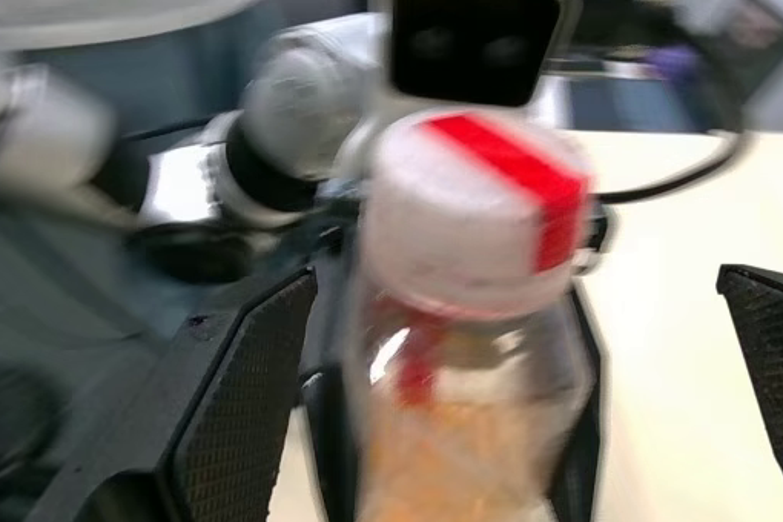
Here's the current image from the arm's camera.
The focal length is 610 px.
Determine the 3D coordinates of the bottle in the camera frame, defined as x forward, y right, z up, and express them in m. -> [0.092, -0.003, -0.008]
